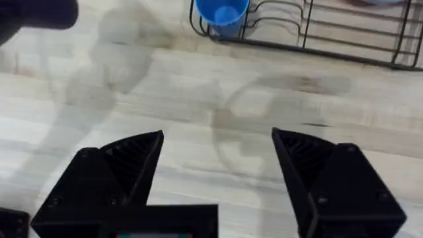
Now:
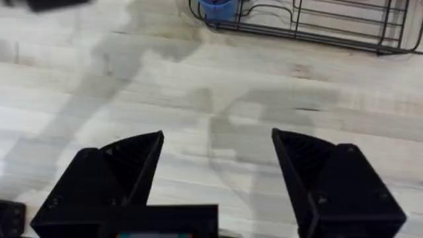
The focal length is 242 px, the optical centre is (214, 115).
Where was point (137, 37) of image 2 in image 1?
[138, 47]
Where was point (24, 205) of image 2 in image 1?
[27, 214]
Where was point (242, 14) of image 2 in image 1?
[247, 25]
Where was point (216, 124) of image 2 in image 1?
[219, 139]
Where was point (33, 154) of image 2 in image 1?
[35, 165]
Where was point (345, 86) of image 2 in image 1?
[355, 102]
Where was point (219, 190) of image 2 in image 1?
[222, 205]
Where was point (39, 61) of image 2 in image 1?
[39, 71]
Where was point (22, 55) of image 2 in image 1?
[22, 65]
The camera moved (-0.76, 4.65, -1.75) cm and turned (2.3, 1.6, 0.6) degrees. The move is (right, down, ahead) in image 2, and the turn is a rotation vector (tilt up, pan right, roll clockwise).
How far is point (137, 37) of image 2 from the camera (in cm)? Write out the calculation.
Same point in image 1: (138, 47)
Lens distortion: small
Without the rotation = (138, 47) rotated by (-2.3, -1.6, -0.6) degrees = (131, 58)
Shift in y = 58 - 37 = 21 px
Pixels from centre = 58 - 115 = -57 px
Depth = (focal length * move down - pixels from centre * move ahead) / shift = (242 * 4.65 - (-57) * (-1.75)) / 21 = (1125.3 - 99.75) / 21 = 1025.55 / 21 = 48.8 cm
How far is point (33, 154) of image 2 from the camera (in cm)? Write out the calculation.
Same point in image 1: (35, 165)
Lens distortion: small
Without the rotation = (35, 165) rotated by (-2.3, -1.6, -0.6) degrees = (23, 178)
Shift in y = 178 - 154 = 24 px
Pixels from centre = 178 - 115 = 63 px
Depth = (focal length * move down - pixels from centre * move ahead) / shift = (242 * 4.65 - 63 * (-1.75)) / 24 = (1125.3 - (-110.25)) / 24 = 1235.55 / 24 = 51.5 cm
